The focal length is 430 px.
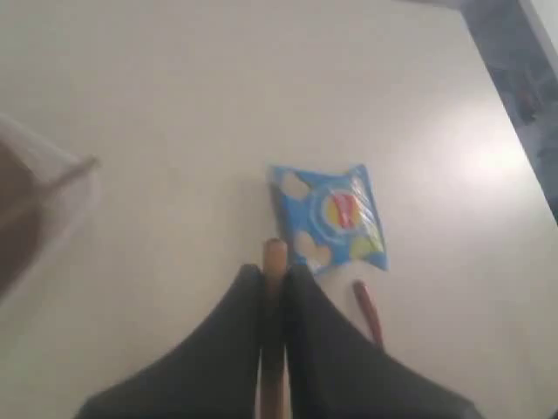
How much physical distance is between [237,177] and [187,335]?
0.165 m

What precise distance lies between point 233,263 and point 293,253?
0.202ft

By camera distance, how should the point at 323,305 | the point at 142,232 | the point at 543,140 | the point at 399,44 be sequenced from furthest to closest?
the point at 543,140
the point at 399,44
the point at 142,232
the point at 323,305

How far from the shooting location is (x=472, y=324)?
1.860 ft

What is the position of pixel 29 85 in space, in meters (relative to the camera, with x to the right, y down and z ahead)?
(-0.213, -0.089, 0.371)

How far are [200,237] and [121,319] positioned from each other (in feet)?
0.323

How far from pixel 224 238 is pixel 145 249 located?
0.252 ft

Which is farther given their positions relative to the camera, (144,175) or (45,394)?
(144,175)

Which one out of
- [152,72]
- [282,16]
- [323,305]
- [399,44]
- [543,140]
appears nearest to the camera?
[323,305]

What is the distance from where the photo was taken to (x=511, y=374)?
0.574m

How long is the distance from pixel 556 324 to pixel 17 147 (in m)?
0.760

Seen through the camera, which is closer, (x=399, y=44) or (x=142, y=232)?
(x=142, y=232)

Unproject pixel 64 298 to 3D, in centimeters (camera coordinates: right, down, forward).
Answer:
(-16.1, 8.2, 32.6)

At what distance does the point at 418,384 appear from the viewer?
6.2 centimetres

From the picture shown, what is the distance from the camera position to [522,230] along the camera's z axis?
0.717 meters

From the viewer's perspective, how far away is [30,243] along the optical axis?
32.8 centimetres

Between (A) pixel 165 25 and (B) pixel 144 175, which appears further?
(A) pixel 165 25

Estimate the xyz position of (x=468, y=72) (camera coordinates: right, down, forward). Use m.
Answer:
(0.359, -0.221, 0.816)

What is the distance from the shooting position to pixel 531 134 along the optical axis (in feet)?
4.113

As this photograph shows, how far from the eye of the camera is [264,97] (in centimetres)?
51.4

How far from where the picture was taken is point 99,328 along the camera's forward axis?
33.2 cm

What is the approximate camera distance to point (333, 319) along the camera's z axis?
8.6cm

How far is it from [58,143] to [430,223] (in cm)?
46.4
